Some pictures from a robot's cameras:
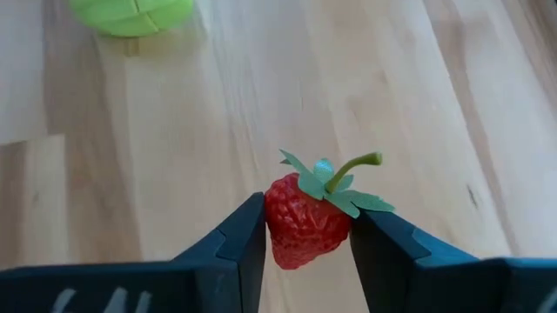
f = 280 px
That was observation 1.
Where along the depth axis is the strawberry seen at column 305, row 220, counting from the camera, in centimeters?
The depth of the strawberry seen at column 305, row 220 is 9.0 cm.
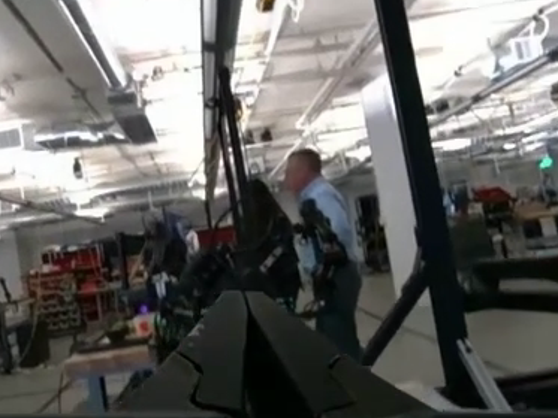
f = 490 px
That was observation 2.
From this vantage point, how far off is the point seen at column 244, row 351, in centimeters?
The camera's distance to the point seen at column 244, row 351 comes out to 7.8 cm.
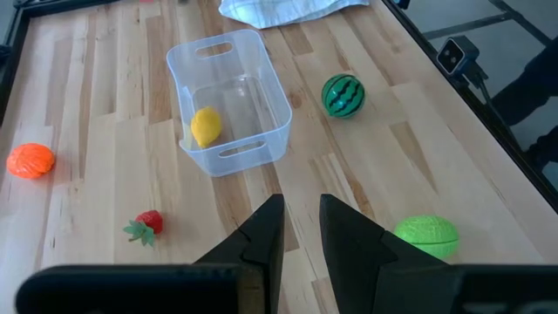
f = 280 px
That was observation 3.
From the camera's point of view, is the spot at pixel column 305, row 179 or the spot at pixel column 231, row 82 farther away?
Comparing the spot at pixel column 305, row 179 and the spot at pixel column 231, row 82, the more distant object is the spot at pixel column 231, row 82.
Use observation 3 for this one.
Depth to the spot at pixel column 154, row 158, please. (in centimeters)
The picture puts the spot at pixel column 154, row 158 at a depth of 41.2 cm.
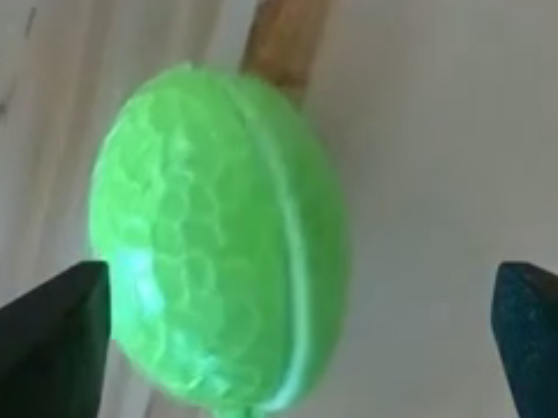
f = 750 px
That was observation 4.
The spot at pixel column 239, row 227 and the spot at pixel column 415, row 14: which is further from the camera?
Given the spot at pixel column 239, row 227 and the spot at pixel column 415, row 14, the farther one from the lens is the spot at pixel column 415, row 14.
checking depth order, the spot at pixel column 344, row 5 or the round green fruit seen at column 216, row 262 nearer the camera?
Depth-wise, of the spot at pixel column 344, row 5 and the round green fruit seen at column 216, row 262, the nearer is the round green fruit seen at column 216, row 262.
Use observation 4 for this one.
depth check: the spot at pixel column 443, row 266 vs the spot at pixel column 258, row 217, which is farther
Of the spot at pixel column 443, row 266 and the spot at pixel column 258, row 217, the more distant from the viewpoint is the spot at pixel column 443, row 266.
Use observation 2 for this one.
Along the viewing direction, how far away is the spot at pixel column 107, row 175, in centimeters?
The camera sees the spot at pixel column 107, row 175 at a depth of 539.6 cm.
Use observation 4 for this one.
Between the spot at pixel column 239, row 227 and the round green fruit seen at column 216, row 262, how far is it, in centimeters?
Taking depth into account, the round green fruit seen at column 216, row 262 and the spot at pixel column 239, row 227 are 0.7 cm apart.
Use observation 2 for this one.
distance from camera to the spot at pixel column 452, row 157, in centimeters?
Measured from the camera, the spot at pixel column 452, row 157 is 571.7 cm away.
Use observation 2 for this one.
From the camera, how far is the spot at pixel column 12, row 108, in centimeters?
The spot at pixel column 12, row 108 appears at a camera distance of 461.3 cm.
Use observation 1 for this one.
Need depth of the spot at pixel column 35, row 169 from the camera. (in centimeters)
From where the picture was taken, the spot at pixel column 35, row 169 is about 17.6 cm away.
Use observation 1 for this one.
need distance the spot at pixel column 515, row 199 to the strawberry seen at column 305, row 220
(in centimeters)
The distance from the spot at pixel column 515, row 199 to the strawberry seen at column 305, row 220 is 16.5 cm.
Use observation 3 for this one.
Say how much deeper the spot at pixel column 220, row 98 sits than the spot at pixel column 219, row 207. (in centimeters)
Depth-wise, the spot at pixel column 220, row 98 exceeds the spot at pixel column 219, row 207 by 9.5 cm.
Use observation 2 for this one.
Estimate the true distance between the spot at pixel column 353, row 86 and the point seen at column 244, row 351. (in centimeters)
distance from the spot at pixel column 353, row 86 to the point seen at column 244, row 351 is roughly 579.3 cm
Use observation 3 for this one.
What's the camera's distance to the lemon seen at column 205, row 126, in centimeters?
The lemon seen at column 205, row 126 sits 39.3 cm from the camera.
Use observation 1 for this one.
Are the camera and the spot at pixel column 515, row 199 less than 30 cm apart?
yep
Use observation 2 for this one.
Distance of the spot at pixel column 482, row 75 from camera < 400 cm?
nope
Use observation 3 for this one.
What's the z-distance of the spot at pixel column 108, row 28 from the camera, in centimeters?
The camera's distance to the spot at pixel column 108, row 28 comes out to 57.5 cm.
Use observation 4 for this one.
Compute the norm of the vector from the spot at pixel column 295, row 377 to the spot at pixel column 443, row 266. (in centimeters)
Between the spot at pixel column 295, row 377 and the spot at pixel column 443, row 266, the distance is 6.3 cm.
